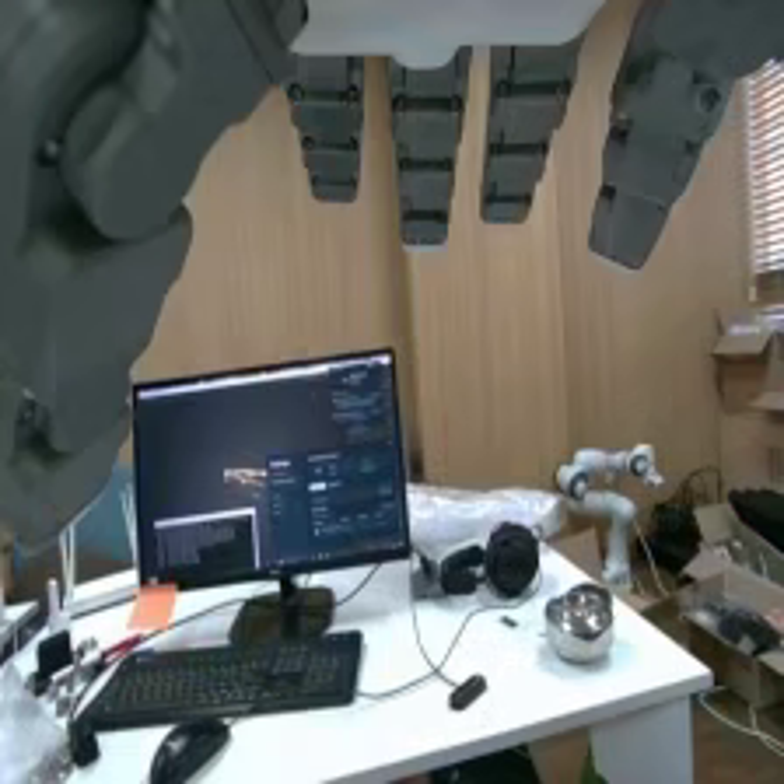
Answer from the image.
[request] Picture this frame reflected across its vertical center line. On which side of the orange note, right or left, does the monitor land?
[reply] left
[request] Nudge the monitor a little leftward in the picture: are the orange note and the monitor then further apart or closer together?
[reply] closer together
